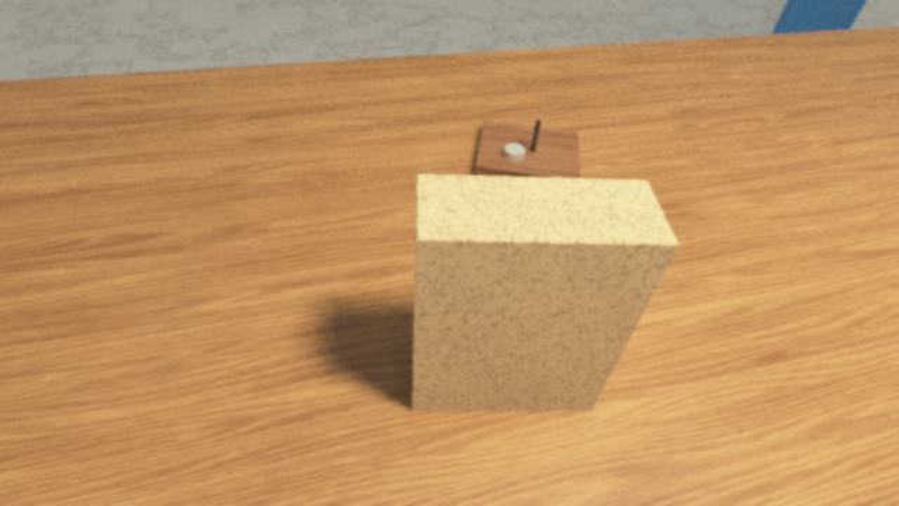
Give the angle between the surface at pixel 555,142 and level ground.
~0 deg
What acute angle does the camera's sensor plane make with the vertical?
~45 deg
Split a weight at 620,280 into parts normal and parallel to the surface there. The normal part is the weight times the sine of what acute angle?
~0 deg
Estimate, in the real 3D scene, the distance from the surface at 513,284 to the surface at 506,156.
~26 cm
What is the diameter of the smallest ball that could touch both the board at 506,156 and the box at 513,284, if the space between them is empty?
~17 cm
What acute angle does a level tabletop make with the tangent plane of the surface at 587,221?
~0 deg
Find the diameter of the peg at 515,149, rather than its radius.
~2 cm
